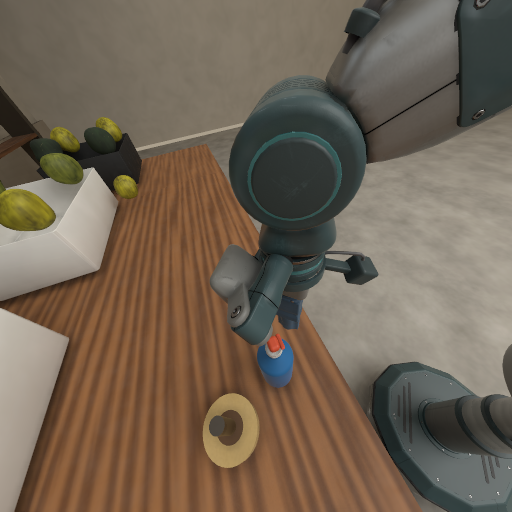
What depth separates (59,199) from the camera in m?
1.27

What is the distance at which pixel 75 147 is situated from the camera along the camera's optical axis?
1.58 m

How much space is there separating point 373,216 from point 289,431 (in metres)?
2.20

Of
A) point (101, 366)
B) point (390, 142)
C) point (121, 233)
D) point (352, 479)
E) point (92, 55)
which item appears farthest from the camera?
point (92, 55)

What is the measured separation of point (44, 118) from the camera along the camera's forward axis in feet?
13.36

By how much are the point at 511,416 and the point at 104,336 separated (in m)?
1.31

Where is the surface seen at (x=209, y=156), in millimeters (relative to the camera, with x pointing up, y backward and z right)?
(958, -1862, -448)

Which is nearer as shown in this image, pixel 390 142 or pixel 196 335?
pixel 390 142

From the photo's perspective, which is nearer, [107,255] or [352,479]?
[352,479]

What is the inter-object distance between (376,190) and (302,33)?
489.5 cm

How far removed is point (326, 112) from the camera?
0.08 metres

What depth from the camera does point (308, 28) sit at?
4.52 m

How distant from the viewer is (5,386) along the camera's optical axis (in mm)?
496

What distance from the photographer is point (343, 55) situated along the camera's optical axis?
87mm

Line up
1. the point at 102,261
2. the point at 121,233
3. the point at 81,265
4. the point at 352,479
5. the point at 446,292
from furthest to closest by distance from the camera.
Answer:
the point at 446,292 > the point at 121,233 > the point at 102,261 > the point at 81,265 > the point at 352,479

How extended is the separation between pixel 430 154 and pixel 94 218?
4164mm

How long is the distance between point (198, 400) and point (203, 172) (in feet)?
5.16

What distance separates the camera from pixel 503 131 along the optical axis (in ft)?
10.25

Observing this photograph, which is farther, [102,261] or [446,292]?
[446,292]

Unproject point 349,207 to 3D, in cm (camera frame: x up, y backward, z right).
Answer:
(56.9, -226.9, 109.8)

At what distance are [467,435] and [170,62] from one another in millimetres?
6425

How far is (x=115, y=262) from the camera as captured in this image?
1.00 meters

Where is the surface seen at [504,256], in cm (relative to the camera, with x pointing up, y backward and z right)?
(-0.4, -159.3, 204.8)
